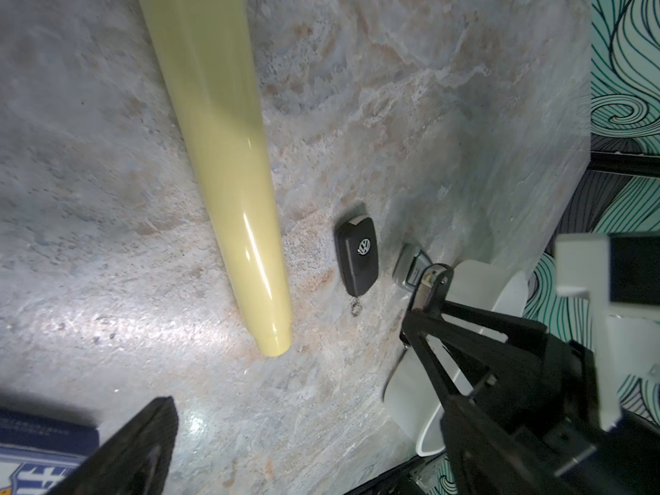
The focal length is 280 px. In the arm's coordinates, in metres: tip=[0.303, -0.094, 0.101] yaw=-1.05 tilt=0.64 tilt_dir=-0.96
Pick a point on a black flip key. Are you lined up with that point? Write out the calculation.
Black flip key: at (357, 243)
Going straight down, the gripper lands at: (212, 289)
Gap right in the picture ≈ 0.103 m
Gap up in the picture ≈ 0.008 m
Picture right, in the arm's axes = (cos(yaw), sin(yaw)) = (cos(-1.05), sin(-1.05)) = (0.498, -0.867)
Picture up, in the arm's axes = (-sin(yaw), cos(yaw)) = (0.867, 0.498)
Move = gap right × picture right + gap up × picture up = 0.103 × (0.498, -0.867) + 0.008 × (0.867, 0.498) = (0.058, -0.085) m
Goal = tip + move = (0.303, -0.094) + (0.058, -0.085) = (0.361, -0.179) m
Length of the move = √(0.058² + (-0.085)²) = 0.103 m
Lined up (within 0.02 m)? 0.103 ≥ 0.02, so no
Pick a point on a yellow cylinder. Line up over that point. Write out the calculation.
Yellow cylinder: at (197, 29)
Going straight down, the gripper lands at: (212, 289)
Gap right in the picture ≈ -0.002 m
Gap up in the picture ≈ 0.112 m
Picture right, in the arm's axes = (cos(yaw), sin(yaw)) = (cos(-1.05), sin(-1.05)) = (0.498, -0.867)
Picture up, in the arm's axes = (-sin(yaw), cos(yaw)) = (0.867, 0.498)
Move = gap right × picture right + gap up × picture up = -0.002 × (0.498, -0.867) + 0.112 × (0.867, 0.498) = (0.096, 0.058) m
Goal = tip + move = (0.303, -0.094) + (0.096, 0.058) = (0.399, -0.036) m
Length of the move = √(0.096² + 0.058²) = 0.112 m
Lined up before moving (within 0.02 m)? 0.112 ≥ 0.02, so no
